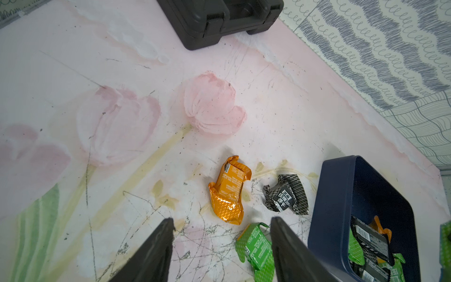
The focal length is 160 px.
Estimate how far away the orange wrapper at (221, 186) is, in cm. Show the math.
Physical size ~ 4.7 cm
Opposite edges: (208, 184), (241, 191)
Size in pixels = sqrt((241 - 208)**2 + (191 - 184)**2) = 34 px
Distance = focal length * physical size / size in pixels = 160 * 4.7 / 34 = 22.1 cm
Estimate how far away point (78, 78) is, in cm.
19.3
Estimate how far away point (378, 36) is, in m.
0.401
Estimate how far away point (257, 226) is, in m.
0.216
